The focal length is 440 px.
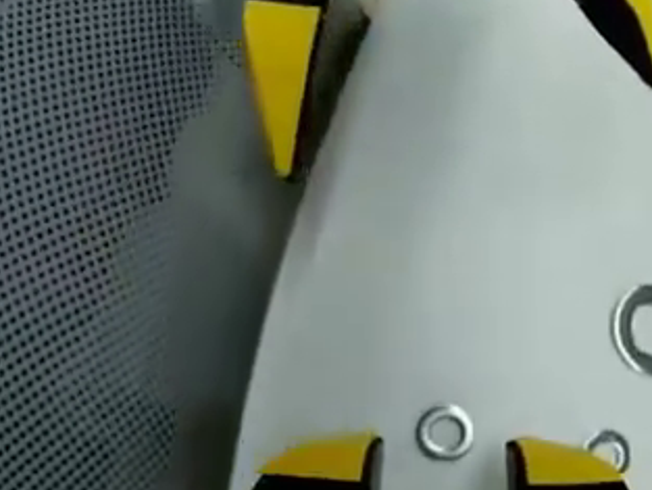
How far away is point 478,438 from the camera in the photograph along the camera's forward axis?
0.130 metres

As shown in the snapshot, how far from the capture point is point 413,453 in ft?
0.438

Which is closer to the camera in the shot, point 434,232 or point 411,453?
point 411,453

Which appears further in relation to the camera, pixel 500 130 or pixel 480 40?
pixel 480 40

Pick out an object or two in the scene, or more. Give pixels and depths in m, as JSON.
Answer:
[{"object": "small washer", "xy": [446, 430], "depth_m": 0.134}]

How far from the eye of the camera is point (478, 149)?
0.599 ft

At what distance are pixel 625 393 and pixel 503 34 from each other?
19.9cm

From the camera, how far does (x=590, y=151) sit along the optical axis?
17.0 cm

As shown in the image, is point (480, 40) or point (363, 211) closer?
point (363, 211)

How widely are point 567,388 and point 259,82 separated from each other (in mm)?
137

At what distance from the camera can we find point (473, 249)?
0.162 m

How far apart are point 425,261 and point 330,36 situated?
0.143 m

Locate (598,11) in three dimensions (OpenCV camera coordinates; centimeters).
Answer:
(9.6, -8.9, 12.5)

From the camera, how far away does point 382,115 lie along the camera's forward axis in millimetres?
203

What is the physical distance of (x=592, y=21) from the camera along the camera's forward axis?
0.131m

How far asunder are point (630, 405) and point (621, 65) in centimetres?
18.5

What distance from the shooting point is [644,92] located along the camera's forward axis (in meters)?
0.180

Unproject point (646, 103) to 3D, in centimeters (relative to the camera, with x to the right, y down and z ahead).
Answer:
(16.2, -7.6, 17.7)
